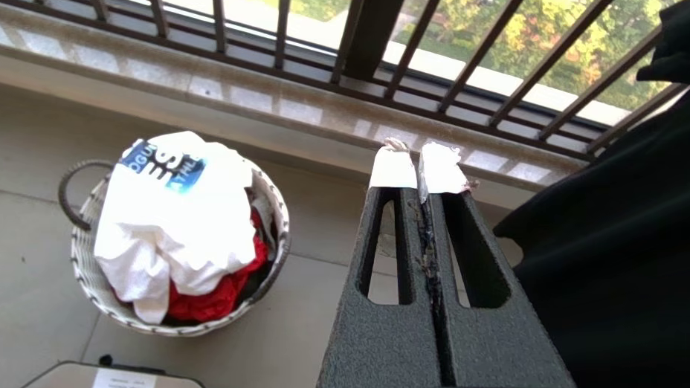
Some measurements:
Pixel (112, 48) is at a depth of 1.080m.
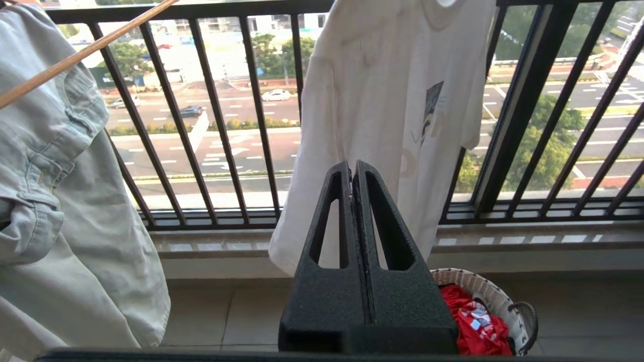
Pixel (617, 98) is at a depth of 0.970m.
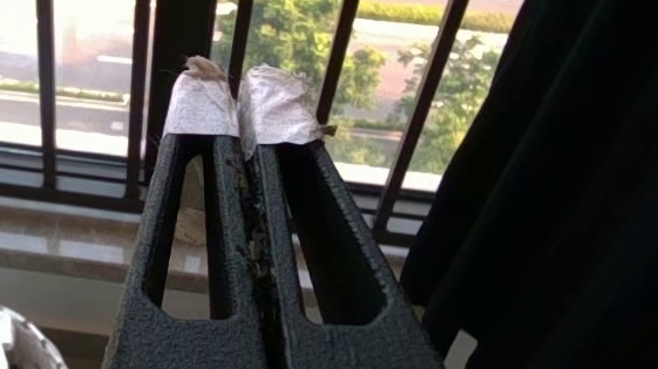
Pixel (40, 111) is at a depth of 1.027m.
